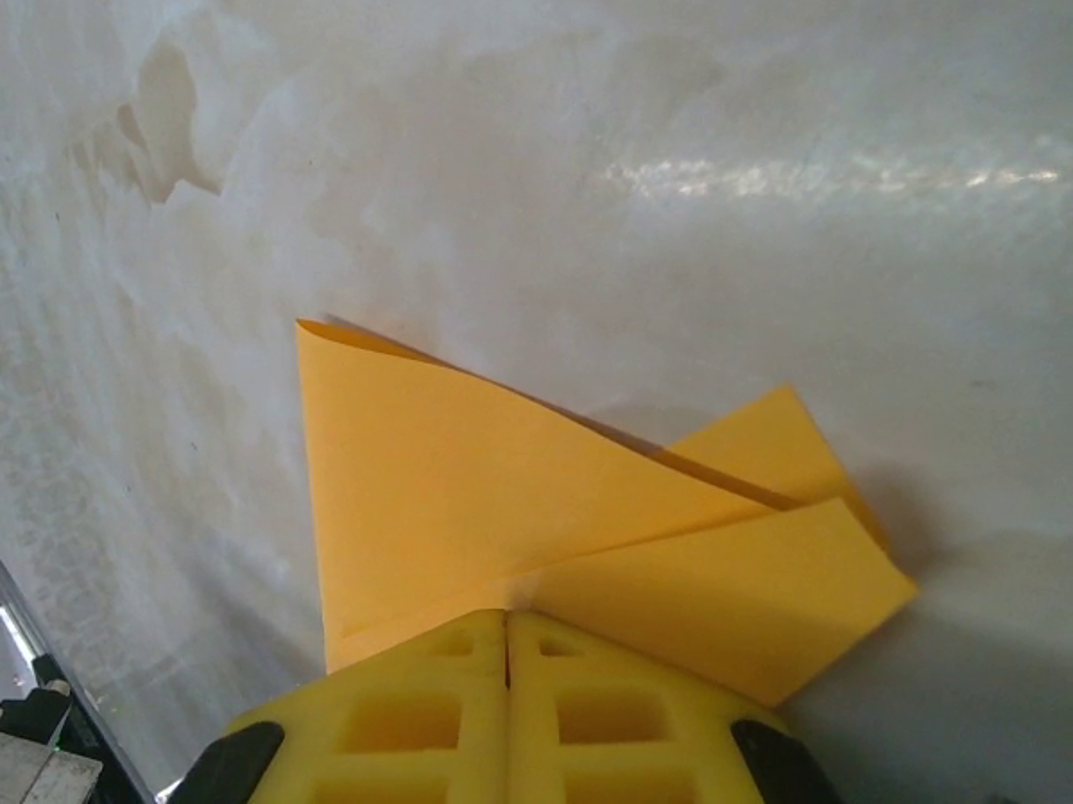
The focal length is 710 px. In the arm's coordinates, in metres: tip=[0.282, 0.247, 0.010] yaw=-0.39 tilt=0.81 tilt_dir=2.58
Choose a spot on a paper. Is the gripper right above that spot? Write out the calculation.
Paper: at (461, 498)
Going straight down, the gripper lands at: (514, 641)
Offset right in the picture ≈ -0.009 m
Offset up in the picture ≈ 0.019 m
Picture right, in the arm's axes = (cos(yaw), sin(yaw)) = (cos(-0.39), sin(-0.39)) = (0.925, -0.380)
Picture up, in the arm's axes = (-sin(yaw), cos(yaw)) = (0.380, 0.925)
Move = offset right × picture right + offset up × picture up = -0.009 × (0.925, -0.380) + 0.019 × (0.380, 0.925) = (-0.001, 0.021) m
New position = tip + move = (0.282, 0.247) + (-0.001, 0.021) = (0.281, 0.268) m
Length of the move = √((-0.001)² + 0.021²) = 0.021 m
Lined up (within 0.02 m)? 0.021 ≥ 0.02, so no
